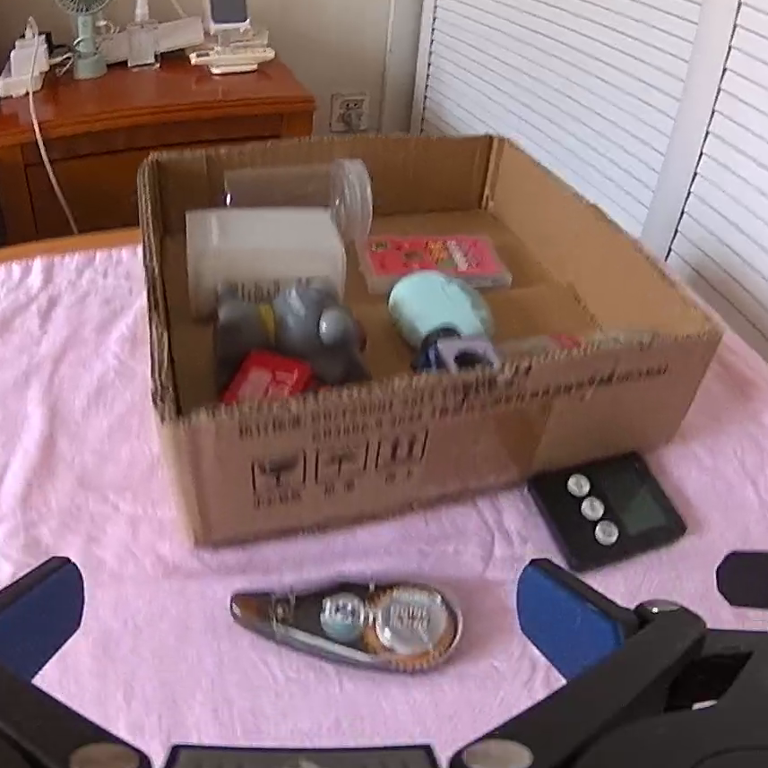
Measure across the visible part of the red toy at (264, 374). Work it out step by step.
Actual size ≈ 3.4 cm
Endpoints: (233, 378), (311, 370)
Apparent size = √((311 - 233)² + (378 - 370)²) = 78 px
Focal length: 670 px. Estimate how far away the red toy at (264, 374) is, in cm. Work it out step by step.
Depth = focal length × actual size / apparent size = 670 × 3.4 / 78 = 29.2 cm
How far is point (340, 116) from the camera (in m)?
1.334
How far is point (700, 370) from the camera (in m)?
0.275
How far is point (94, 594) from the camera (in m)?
0.253
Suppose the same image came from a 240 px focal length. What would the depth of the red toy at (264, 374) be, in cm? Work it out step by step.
Depth = focal length × actual size / apparent size = 240 × 3.4 / 78 = 10.5 cm
